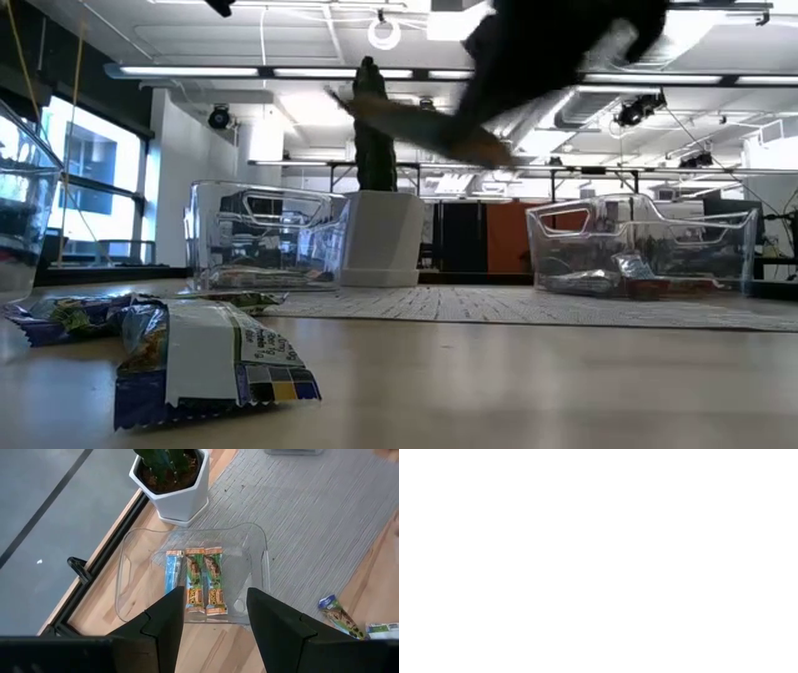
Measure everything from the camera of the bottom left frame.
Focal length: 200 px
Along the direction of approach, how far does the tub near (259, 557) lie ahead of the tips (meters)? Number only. 0.326
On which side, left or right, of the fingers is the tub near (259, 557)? right
